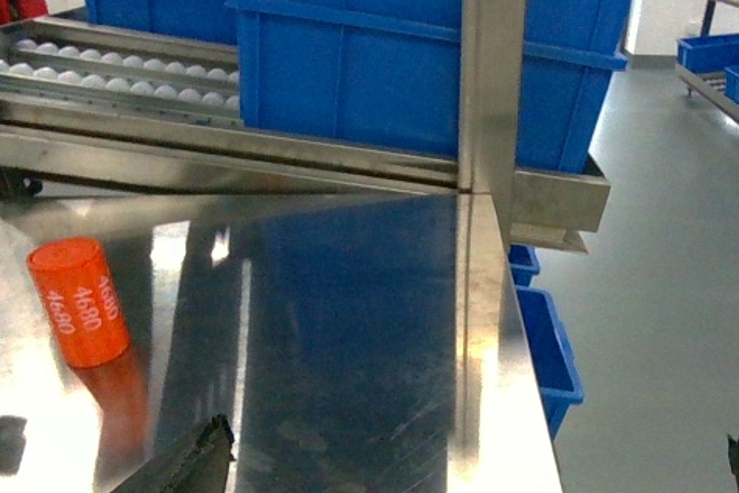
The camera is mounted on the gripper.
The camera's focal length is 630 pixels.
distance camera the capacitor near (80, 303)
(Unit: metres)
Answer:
About 0.421 m from the camera.
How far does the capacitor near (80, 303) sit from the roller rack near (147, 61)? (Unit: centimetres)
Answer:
Roughly 83.9 cm.
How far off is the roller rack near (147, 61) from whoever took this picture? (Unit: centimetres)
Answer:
110.3 cm or so.
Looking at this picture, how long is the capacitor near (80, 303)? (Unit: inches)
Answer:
Best guess, 3.7 in.
